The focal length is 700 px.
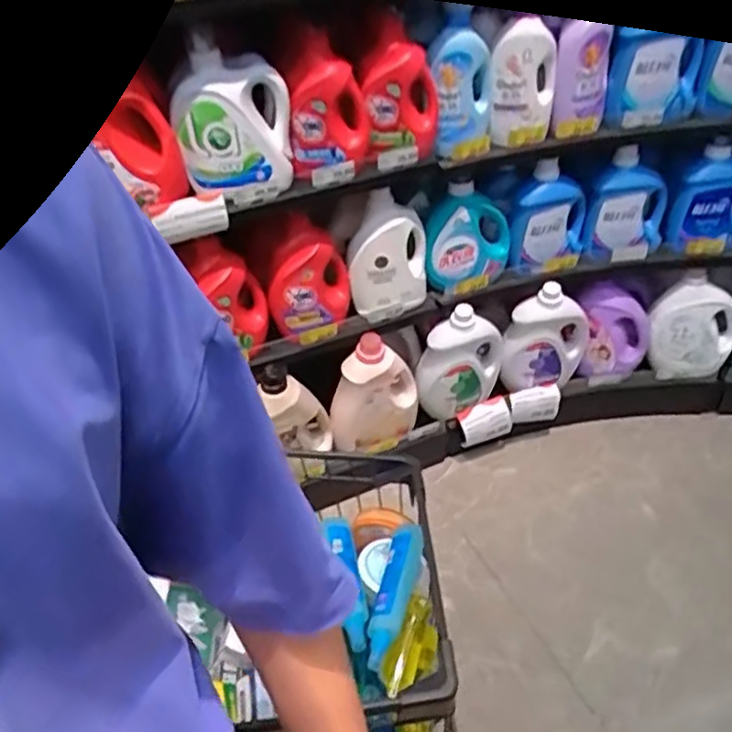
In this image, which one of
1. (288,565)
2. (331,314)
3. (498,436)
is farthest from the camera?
(498,436)

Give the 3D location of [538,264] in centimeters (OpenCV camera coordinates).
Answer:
(43.0, -25.4, 175.8)

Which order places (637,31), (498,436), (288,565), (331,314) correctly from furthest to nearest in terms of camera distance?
(498,436)
(331,314)
(637,31)
(288,565)

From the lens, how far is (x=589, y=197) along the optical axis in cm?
168.6

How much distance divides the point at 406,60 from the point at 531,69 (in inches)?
11.87

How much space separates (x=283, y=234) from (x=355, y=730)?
1222mm

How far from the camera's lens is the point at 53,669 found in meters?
0.285

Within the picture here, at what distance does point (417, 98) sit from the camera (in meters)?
1.403

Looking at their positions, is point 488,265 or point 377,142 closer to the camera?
point 377,142

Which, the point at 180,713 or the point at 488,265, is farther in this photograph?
the point at 488,265

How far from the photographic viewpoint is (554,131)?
160.5 centimetres

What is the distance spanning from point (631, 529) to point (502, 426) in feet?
1.372

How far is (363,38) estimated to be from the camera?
4.445 feet

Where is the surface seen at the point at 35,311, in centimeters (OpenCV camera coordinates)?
(-12.0, -2.0, 25.5)

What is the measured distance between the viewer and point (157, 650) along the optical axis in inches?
13.45

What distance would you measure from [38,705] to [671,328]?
1840 mm

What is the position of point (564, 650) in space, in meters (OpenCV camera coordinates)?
(0.447, 0.638, 1.583)

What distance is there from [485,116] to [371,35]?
0.312 meters

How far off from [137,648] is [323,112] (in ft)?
3.932

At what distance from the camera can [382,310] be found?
5.460 feet

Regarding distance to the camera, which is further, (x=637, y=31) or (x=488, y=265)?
(x=488, y=265)

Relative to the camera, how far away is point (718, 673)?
146.5cm

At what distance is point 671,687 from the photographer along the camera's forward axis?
145.9cm
